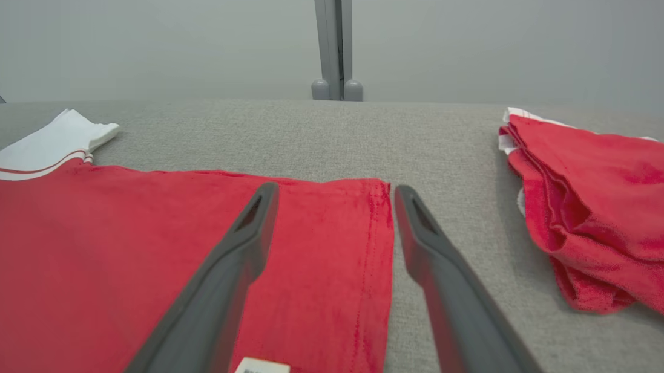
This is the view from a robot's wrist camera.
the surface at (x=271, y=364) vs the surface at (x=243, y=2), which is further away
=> the surface at (x=243, y=2)
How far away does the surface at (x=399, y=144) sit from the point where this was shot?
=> approximately 0.273 metres
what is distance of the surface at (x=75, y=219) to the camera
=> approximately 0.226 metres
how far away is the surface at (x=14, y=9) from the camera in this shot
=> approximately 0.602 metres
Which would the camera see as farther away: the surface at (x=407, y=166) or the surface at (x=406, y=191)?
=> the surface at (x=407, y=166)
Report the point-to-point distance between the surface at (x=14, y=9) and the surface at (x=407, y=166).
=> approximately 0.908 metres
